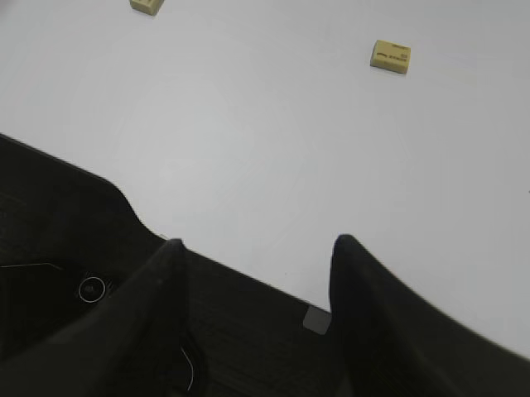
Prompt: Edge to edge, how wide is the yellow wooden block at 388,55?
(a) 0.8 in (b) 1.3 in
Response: b

